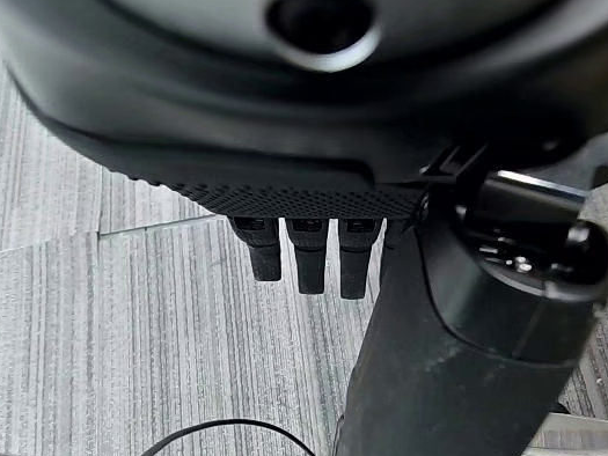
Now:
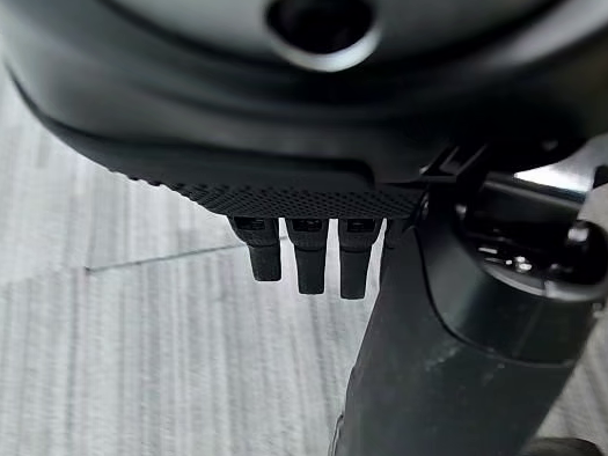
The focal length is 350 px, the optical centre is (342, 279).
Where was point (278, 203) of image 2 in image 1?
on the gripper
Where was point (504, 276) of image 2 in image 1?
on the gripper
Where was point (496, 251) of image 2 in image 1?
on the gripper
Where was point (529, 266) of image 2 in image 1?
on the gripper
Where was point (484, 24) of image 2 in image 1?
on the gripper
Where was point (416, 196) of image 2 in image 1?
on the gripper
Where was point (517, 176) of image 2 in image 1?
on the gripper
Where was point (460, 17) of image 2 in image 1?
on the gripper
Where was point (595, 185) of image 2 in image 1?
on the gripper
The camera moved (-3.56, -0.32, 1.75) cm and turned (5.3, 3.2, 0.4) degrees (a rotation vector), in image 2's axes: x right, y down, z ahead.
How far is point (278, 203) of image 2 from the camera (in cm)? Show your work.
Match in image 1: it moves with the camera, so can't triangulate
Depth by eye ≈ 8.2 cm
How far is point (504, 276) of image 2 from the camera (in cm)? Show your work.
Match in image 1: it moves with the camera, so can't triangulate
Depth by eye ≈ 4.9 cm
